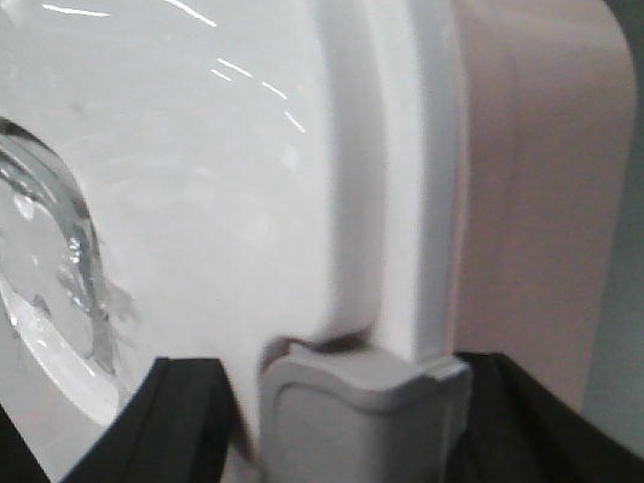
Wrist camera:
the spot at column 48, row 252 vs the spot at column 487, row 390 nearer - The spot at column 487, row 390.
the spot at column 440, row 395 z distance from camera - 9.0 centimeters.
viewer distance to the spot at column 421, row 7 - 8.8 centimeters.
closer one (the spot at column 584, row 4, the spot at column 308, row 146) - The spot at column 308, row 146.
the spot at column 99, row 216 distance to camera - 15.1 centimeters.
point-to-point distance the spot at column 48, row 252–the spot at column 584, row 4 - 16.1 centimeters.
